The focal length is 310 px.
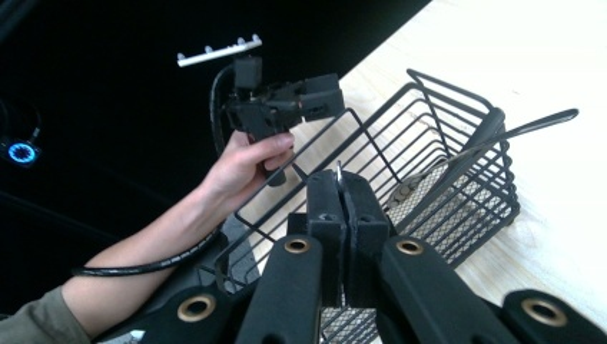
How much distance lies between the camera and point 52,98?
92.7 cm

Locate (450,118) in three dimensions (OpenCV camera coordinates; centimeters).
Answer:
(16.3, -5.9, 34.3)

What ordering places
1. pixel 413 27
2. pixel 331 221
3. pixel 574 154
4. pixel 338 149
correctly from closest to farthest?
pixel 331 221 → pixel 338 149 → pixel 574 154 → pixel 413 27

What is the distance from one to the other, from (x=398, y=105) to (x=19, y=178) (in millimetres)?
1147

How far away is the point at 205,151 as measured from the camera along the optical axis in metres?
1.228

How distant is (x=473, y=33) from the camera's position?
390 mm

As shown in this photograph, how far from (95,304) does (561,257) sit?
0.465m

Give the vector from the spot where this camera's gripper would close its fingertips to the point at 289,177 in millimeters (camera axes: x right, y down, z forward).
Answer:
(-27, 1, 319)

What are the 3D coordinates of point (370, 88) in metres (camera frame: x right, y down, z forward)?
(0.095, -0.119, 0.443)

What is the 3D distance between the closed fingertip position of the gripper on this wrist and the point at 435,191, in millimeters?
86

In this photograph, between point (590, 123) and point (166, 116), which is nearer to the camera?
point (590, 123)

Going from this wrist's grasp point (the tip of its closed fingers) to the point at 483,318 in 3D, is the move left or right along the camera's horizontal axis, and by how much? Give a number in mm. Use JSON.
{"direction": "right", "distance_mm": 20}

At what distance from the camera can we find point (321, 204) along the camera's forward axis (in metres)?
0.088

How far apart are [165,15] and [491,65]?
0.852m

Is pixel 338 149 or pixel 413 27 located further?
pixel 413 27

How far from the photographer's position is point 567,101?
28.3 centimetres

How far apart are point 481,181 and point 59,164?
125.0cm

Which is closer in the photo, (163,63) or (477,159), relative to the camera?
(477,159)

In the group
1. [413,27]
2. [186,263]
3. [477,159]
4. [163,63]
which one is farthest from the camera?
[163,63]

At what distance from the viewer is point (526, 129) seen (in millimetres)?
132

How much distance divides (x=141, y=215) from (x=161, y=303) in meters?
1.018

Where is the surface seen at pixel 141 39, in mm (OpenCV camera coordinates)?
(-465, -379, 886)

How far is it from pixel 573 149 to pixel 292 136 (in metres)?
0.248

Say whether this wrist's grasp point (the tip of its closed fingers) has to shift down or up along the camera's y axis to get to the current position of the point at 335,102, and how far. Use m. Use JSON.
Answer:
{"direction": "up", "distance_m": 0.071}

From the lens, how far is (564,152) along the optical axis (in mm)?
262

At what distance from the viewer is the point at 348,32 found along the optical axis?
1.076 meters

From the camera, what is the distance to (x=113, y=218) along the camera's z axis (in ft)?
3.873
